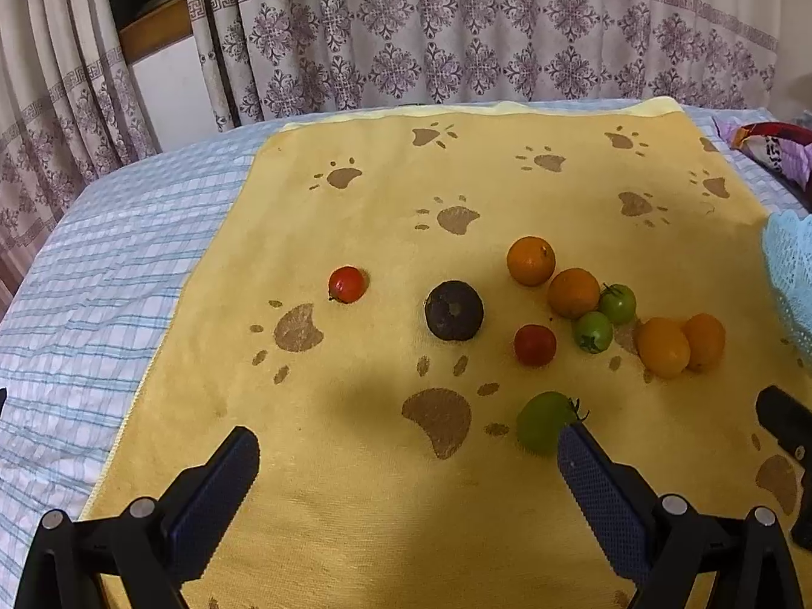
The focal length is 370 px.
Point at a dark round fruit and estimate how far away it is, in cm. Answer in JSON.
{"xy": [453, 306], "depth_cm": 23.9}
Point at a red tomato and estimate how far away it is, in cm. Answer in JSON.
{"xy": [534, 344], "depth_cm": 22.0}
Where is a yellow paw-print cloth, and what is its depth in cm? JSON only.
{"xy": [376, 571], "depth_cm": 15.9}
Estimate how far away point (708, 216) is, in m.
0.29
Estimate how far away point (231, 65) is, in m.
0.59
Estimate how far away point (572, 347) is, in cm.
23.5
